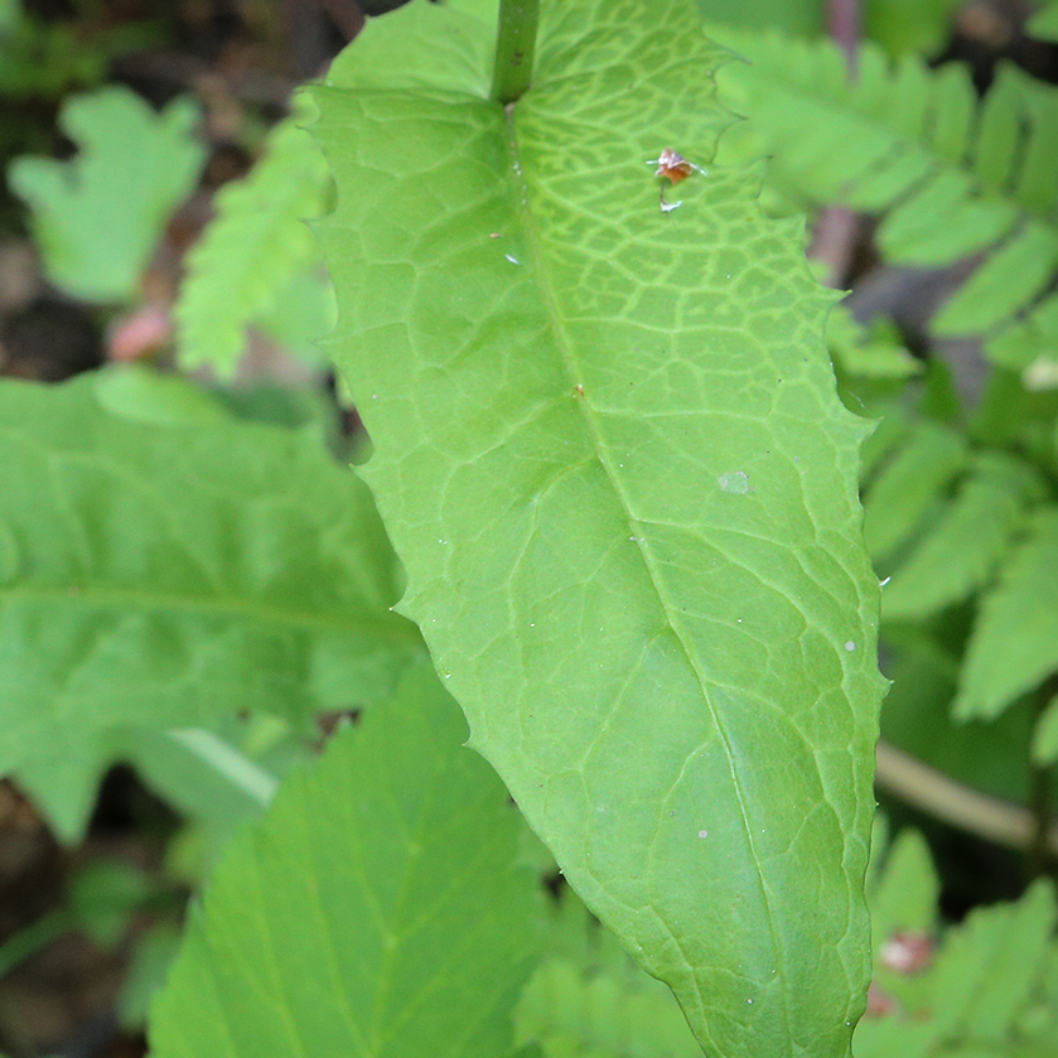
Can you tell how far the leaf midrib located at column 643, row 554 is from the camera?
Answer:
Roughly 12.0 centimetres.
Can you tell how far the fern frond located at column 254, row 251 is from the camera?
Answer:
Roughly 18.9 centimetres.
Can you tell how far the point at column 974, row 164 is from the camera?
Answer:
Roughly 18.8 centimetres.
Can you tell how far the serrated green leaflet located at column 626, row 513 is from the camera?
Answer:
Roughly 12.1 centimetres.
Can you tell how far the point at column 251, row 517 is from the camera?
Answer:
Roughly 18.1 centimetres.
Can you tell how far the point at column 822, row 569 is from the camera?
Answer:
Roughly 11.8 centimetres.
